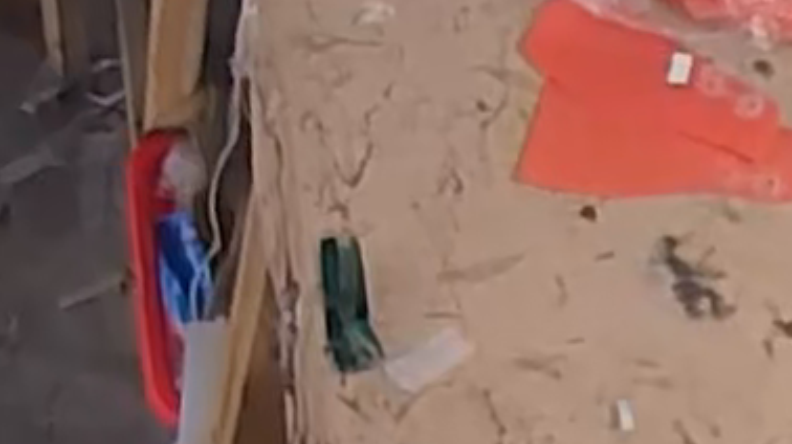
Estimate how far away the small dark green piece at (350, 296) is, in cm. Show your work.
Opposite edges: (330, 235), (360, 372)
Physical size ~ 5.1 cm
Apparent size = sqrt((360 - 330)**2 + (372 - 235)**2) = 140 px
Focal length ~ 1480 px
Distance from the camera = focal length * physical size / apparent size = 1480 * 5.1 / 140 = 53.9 cm
